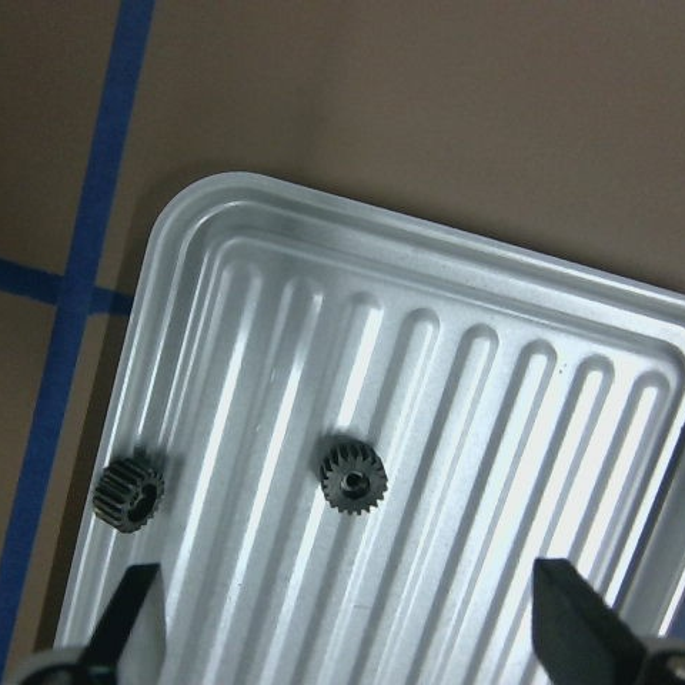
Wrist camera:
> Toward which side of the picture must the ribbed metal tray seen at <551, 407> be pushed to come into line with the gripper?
Left.
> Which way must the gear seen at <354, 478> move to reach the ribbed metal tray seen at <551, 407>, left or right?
Right.
